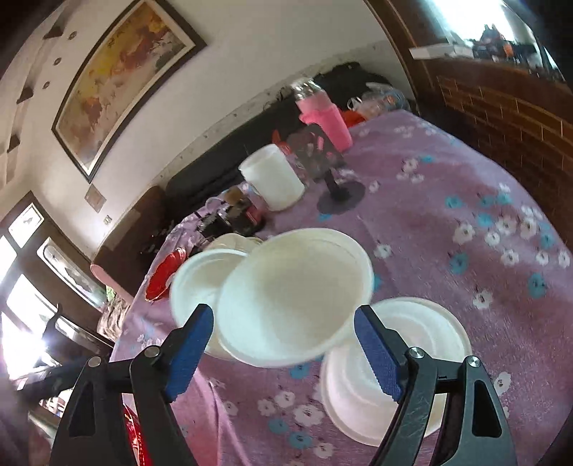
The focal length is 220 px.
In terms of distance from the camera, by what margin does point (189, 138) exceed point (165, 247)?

84.1 cm

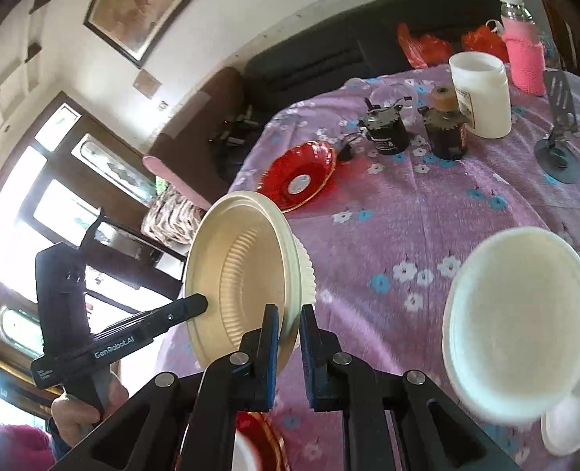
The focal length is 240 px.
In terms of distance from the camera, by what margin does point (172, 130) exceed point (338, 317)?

93.0 cm

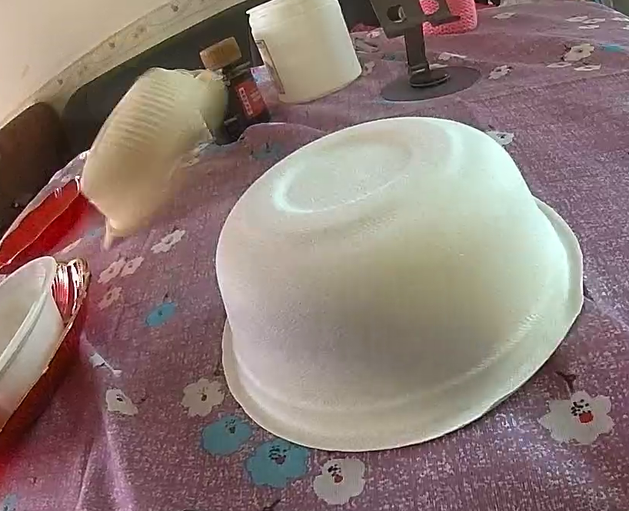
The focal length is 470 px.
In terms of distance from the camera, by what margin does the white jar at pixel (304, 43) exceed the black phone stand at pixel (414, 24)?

6.6 cm

